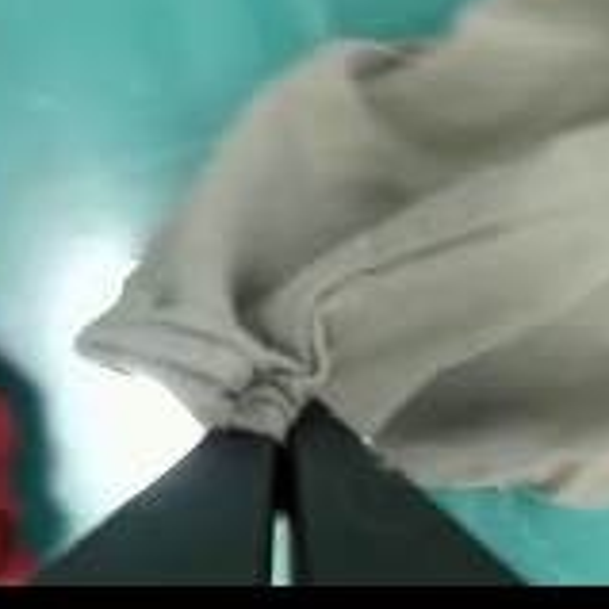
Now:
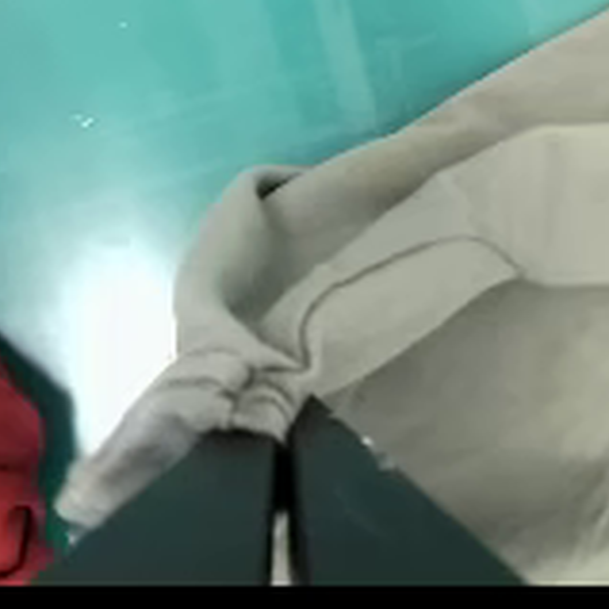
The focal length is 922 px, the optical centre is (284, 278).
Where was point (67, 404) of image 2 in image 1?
[38, 400]
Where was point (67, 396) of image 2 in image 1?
[37, 392]
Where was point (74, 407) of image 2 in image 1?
[46, 404]
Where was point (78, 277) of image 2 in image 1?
[46, 267]
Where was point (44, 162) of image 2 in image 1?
[5, 148]
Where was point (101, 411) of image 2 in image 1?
[74, 408]
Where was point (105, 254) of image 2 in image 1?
[73, 242]
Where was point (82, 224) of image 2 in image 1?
[47, 211]
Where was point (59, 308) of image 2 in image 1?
[27, 299]
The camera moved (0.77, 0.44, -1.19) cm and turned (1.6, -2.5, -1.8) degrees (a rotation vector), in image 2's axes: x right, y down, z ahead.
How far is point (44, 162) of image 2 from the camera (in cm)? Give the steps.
Match in image 1: (5, 148)
Lens distortion: small
Corrected for the turn = (5, 148) rotated by (-1.6, 2.5, 1.8) degrees = (53, 168)
Shift in x = 53 - 44 = 9 px, too small to triangulate
Depth by eye ≈ 46.3 cm
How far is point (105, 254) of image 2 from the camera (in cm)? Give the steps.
Match in image 1: (73, 242)
Lens distortion: small
Corrected for the turn = (73, 242) rotated by (-1.6, 2.5, 1.8) degrees = (116, 262)
Shift in x = 116 - 105 = 11 px
Pixels from centre = 116 - 284 = -168 px
Depth = (focal length * move right - pixels from centre * move ahead) / shift = (922 * 0.77 - (-168) * (-1.19)) / 11 = (709.94 - 199.92) / 11 = 510.02 / 11 = 46.4 cm
